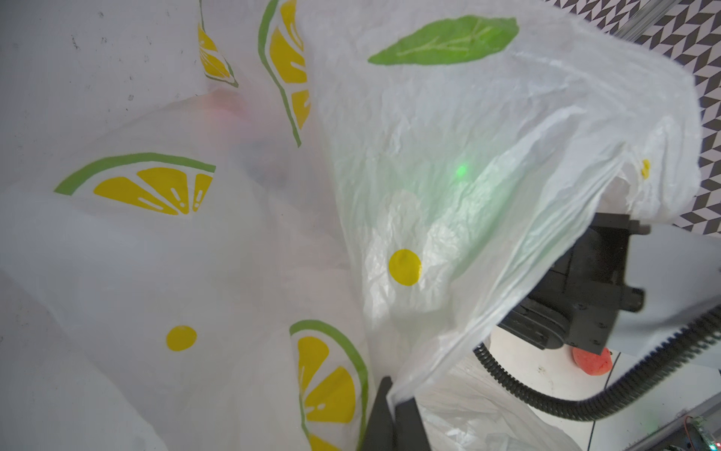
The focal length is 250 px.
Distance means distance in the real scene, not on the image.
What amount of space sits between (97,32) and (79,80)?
0.194 feet

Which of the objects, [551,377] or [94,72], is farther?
[551,377]

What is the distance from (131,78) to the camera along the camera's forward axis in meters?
0.263

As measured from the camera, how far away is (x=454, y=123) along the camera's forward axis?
7.9 centimetres

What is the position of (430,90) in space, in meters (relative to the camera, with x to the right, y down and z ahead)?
(0.017, -0.045, 0.082)

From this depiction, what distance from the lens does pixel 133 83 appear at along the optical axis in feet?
0.857

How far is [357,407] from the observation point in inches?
4.66

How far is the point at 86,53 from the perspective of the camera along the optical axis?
0.837 feet

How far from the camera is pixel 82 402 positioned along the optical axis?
0.629 feet

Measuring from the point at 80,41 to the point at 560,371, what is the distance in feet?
2.154

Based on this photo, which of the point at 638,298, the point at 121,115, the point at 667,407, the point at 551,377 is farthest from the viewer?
the point at 667,407

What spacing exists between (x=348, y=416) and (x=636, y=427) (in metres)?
0.498

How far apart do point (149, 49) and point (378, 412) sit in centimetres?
40.4

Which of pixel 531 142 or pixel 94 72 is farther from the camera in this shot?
pixel 94 72

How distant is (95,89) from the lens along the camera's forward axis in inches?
9.78

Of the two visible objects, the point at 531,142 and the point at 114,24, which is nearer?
the point at 531,142

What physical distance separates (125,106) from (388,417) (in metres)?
0.359

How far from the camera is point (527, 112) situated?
76 millimetres

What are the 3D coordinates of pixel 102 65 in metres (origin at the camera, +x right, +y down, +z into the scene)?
(-0.282, -0.165, 0.257)

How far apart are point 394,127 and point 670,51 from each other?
2.989ft

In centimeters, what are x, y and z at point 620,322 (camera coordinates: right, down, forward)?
(13.4, 4.3, 14.0)

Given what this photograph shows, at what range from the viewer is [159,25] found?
28.7 cm

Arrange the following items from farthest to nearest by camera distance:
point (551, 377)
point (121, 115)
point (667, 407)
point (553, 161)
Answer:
point (667, 407) → point (551, 377) → point (121, 115) → point (553, 161)
